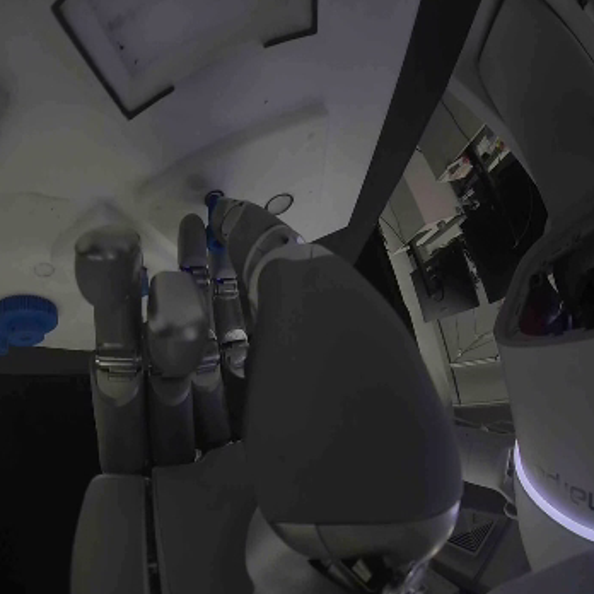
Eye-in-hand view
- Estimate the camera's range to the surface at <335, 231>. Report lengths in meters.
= 0.279
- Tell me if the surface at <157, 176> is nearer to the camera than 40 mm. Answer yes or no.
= No.
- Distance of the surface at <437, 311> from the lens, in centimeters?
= 152.0
